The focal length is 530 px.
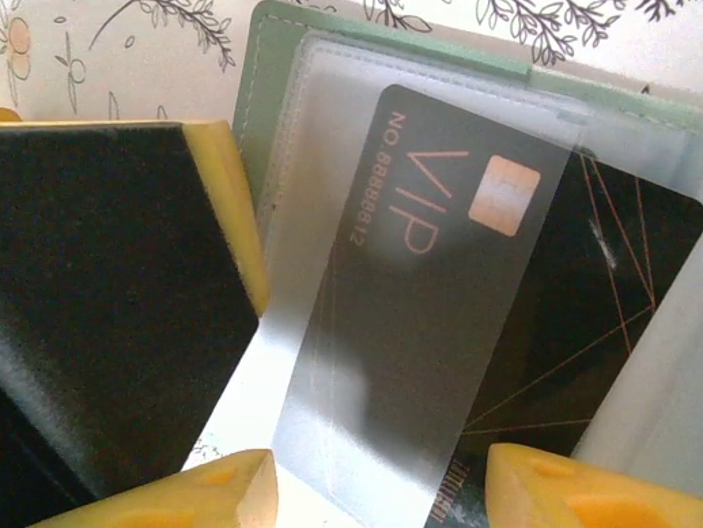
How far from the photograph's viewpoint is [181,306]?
78mm

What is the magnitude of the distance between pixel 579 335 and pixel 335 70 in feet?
0.23

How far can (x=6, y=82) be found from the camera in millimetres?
170

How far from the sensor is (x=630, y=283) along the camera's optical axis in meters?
0.08

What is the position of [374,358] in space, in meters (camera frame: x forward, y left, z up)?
(0.111, -0.005, -0.020)

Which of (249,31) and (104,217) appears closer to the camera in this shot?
(104,217)

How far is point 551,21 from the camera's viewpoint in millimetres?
85

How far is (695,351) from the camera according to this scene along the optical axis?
76mm

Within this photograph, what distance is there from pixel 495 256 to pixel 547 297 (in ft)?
0.04

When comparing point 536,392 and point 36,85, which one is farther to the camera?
point 36,85

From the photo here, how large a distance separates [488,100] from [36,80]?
14.1 centimetres

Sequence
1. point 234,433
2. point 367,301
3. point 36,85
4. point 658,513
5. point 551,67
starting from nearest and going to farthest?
point 658,513 → point 551,67 → point 367,301 → point 234,433 → point 36,85

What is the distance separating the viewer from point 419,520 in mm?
112

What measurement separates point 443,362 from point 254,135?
6.5cm

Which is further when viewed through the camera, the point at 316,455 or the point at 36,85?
the point at 36,85

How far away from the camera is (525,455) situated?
0.269ft

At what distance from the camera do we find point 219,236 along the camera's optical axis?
0.269ft

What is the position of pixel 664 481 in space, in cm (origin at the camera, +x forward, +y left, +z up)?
(8.2, -5.0, -3.5)

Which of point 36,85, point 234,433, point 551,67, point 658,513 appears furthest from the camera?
point 36,85

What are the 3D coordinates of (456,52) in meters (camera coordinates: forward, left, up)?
(0.093, -0.019, 0.037)

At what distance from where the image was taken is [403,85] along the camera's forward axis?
0.10 meters

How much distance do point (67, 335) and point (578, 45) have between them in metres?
0.09

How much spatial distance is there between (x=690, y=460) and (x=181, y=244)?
8.4 cm
